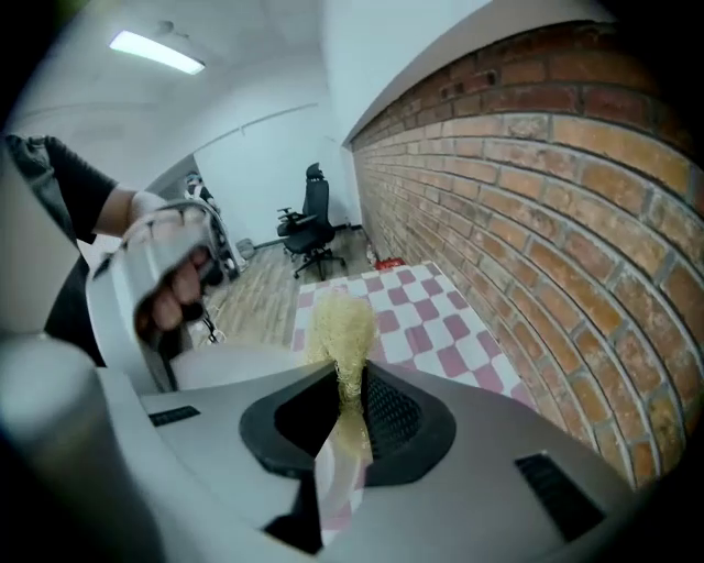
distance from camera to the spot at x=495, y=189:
29.4 cm
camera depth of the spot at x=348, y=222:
301.2 cm
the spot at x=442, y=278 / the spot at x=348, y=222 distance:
266.3 cm
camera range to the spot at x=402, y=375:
7.8 cm
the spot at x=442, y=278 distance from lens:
60.3 cm
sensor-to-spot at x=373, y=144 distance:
113.8 cm
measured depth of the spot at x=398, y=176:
85.6 cm
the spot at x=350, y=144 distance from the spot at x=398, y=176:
201.7 cm
